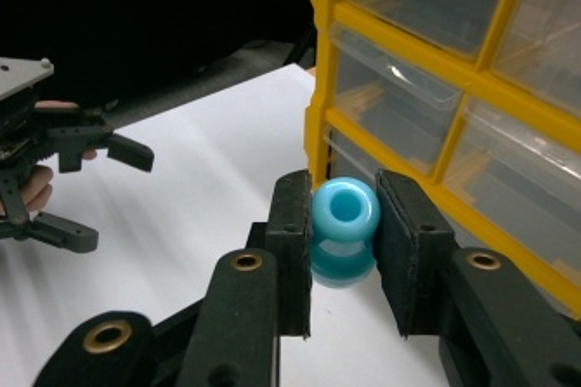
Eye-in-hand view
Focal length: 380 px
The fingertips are 23.7 cm off the table.
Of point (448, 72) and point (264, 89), point (264, 89) is lower.
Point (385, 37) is 20.7 cm above the table.
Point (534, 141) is 19.4 cm above the table.
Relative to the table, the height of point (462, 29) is 23.1 cm.
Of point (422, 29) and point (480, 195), point (422, 29) is higher.
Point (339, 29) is 19.7 cm above the table.
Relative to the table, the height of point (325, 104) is 12.5 cm.
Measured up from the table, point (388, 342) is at 0.0 cm.
